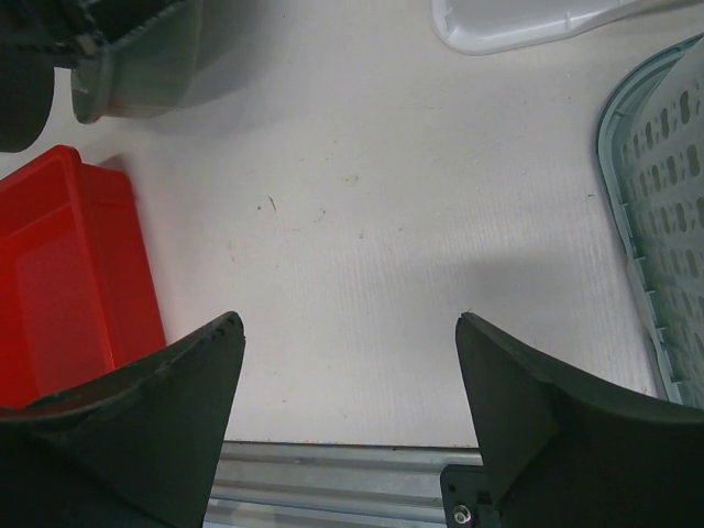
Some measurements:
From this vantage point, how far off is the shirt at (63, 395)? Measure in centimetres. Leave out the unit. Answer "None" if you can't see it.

None

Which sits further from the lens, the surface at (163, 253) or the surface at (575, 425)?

surface at (163, 253)

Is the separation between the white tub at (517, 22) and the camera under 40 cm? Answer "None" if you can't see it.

yes

